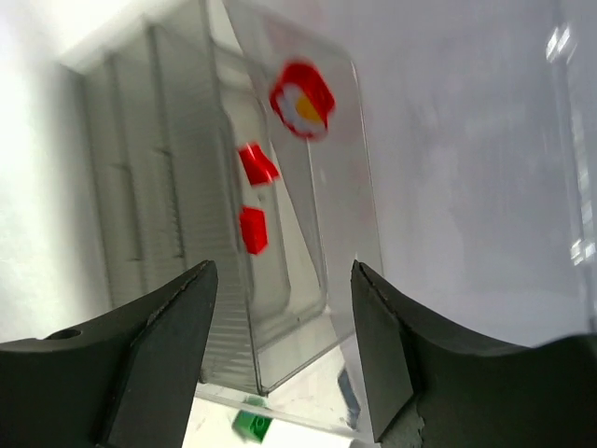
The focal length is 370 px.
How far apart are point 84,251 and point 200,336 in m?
0.21

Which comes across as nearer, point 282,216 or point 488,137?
point 488,137

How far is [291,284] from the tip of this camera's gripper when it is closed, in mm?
251

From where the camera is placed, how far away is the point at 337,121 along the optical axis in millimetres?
350

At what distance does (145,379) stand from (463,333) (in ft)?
0.23

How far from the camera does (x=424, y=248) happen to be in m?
0.32

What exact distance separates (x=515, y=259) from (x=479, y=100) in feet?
0.40

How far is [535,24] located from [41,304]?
38.8 cm

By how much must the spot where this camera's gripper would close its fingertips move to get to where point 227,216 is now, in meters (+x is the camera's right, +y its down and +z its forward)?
(-0.035, -0.024, 0.060)

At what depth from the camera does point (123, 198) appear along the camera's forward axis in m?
0.27

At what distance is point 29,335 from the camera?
25.2 centimetres

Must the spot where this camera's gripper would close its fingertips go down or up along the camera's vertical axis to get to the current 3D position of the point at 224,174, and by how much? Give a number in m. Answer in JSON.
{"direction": "up", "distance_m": 0.048}

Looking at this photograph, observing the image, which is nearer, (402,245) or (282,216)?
(402,245)

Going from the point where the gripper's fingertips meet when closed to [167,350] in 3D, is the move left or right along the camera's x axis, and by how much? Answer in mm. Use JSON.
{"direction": "left", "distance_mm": 28}

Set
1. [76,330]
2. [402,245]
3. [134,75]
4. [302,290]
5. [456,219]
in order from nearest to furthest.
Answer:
[76,330]
[134,75]
[456,219]
[402,245]
[302,290]

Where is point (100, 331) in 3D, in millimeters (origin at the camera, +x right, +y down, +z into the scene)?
(-42, 22, 77)

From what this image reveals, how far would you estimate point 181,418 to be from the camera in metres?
0.11

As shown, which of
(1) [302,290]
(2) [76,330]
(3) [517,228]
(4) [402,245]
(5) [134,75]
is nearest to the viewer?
(2) [76,330]

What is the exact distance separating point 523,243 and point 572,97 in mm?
101

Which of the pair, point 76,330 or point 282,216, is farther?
point 282,216

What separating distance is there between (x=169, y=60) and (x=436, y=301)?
0.28 metres

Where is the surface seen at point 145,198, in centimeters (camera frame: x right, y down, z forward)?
(-10.7, -2.2, 25.3)

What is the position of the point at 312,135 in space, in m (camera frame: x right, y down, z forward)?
(0.012, -0.085, 0.330)

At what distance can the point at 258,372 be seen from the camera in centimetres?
21.0

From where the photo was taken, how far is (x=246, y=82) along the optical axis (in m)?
0.37

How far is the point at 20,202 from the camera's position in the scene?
25.4 centimetres

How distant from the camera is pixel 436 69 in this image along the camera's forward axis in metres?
0.28
